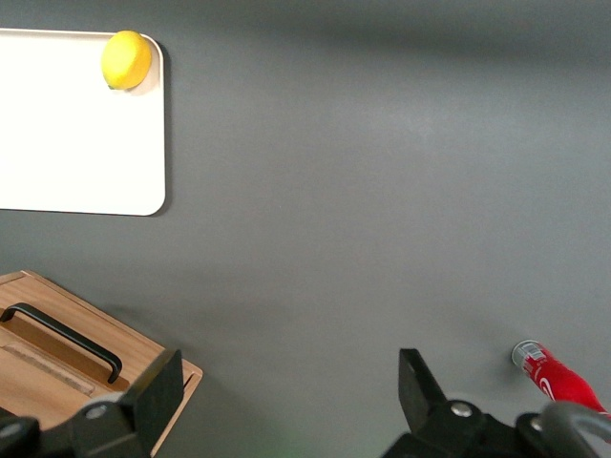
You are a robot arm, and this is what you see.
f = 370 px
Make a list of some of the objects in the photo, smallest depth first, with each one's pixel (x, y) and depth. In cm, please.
wooden box: [45, 376]; 40.9 cm
yellow lemon: [126, 58]; 49.1 cm
red soda can: [559, 383]; 49.8 cm
white tray: [70, 141]; 55.2 cm

